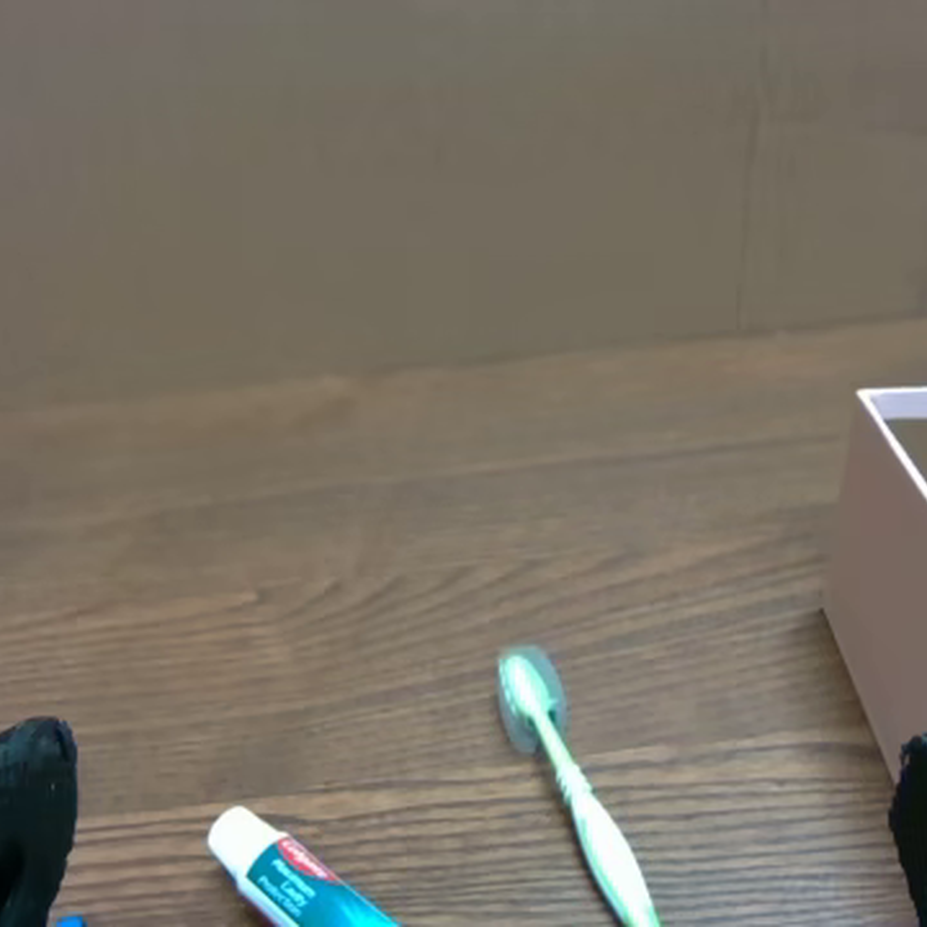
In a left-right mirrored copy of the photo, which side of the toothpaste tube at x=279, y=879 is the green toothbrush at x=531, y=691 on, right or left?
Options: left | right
left
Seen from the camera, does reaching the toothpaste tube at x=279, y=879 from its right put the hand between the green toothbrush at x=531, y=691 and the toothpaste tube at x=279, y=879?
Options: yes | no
yes
